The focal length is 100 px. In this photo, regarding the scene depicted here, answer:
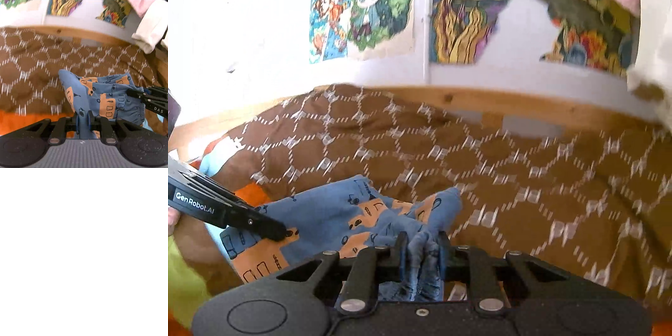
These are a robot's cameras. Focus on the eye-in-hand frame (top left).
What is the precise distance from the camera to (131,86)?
0.220 meters

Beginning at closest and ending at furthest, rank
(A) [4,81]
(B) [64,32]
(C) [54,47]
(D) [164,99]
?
1. (D) [164,99]
2. (A) [4,81]
3. (C) [54,47]
4. (B) [64,32]

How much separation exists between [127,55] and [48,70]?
0.425m

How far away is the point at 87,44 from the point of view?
52.1 cm

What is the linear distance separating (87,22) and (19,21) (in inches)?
15.97

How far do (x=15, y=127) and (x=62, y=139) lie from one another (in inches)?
7.49

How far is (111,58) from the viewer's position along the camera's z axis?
0.502 meters

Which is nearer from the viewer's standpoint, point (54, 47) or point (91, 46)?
point (54, 47)

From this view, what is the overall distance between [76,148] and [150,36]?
1.662 ft

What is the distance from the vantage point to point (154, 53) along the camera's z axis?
474 millimetres

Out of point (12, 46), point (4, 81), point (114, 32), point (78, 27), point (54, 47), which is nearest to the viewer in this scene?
point (4, 81)

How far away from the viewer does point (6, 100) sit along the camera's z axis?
0.613 ft

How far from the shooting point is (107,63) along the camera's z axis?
47.3 cm

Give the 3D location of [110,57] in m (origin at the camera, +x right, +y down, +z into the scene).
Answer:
(0.148, -0.149, 0.506)

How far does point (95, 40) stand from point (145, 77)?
1.133 ft

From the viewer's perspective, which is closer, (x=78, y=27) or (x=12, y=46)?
(x=12, y=46)

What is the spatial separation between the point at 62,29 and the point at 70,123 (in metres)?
0.485

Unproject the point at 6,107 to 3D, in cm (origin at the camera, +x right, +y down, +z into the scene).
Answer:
(-19.8, 5.7, 18.1)

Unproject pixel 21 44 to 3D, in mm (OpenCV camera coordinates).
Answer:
(-239, -153, 287)

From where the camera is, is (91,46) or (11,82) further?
(91,46)

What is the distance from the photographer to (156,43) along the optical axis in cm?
33.4

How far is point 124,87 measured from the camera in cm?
22.2

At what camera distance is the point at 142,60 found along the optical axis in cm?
44.8
